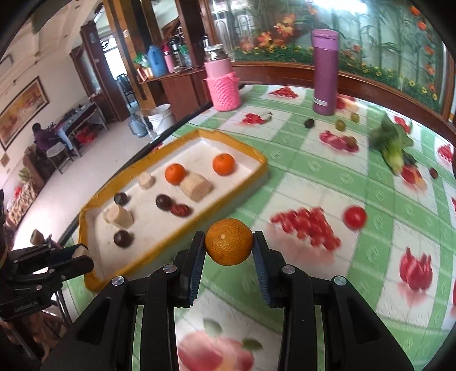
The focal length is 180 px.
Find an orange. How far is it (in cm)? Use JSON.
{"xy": [228, 241], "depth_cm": 10.4}
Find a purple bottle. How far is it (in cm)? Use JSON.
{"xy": [328, 80], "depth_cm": 29.3}
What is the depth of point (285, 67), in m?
0.902
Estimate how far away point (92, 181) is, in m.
1.802
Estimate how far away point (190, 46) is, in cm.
110.4
